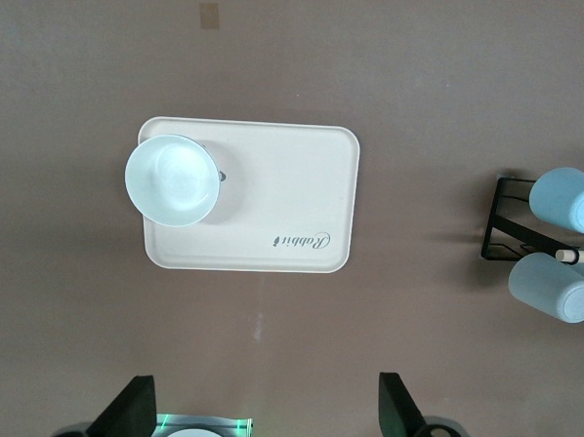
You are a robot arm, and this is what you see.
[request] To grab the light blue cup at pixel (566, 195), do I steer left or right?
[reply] right
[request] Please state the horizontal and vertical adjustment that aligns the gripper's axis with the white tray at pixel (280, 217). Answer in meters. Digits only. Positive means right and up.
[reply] -0.009, 0.059
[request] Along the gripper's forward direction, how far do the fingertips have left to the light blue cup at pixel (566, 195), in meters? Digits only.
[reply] 0.288
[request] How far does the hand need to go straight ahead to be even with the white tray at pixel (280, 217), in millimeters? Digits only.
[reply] 410
